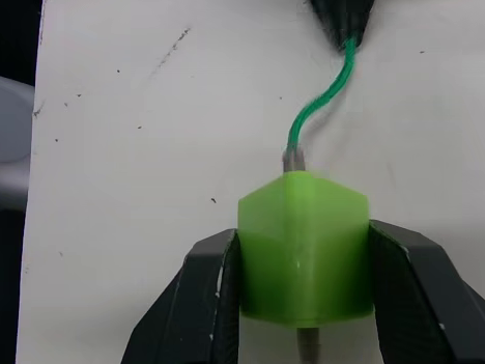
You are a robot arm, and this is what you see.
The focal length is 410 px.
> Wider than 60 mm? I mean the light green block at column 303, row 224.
no
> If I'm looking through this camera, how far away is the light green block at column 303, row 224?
The depth is 8.1 cm.
